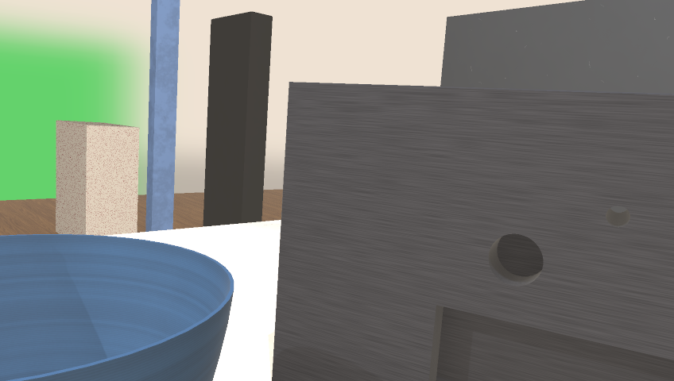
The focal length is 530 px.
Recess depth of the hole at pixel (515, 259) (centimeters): 1.5
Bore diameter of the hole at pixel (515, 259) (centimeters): 1.8
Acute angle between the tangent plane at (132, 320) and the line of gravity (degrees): 14
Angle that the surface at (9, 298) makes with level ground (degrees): 77
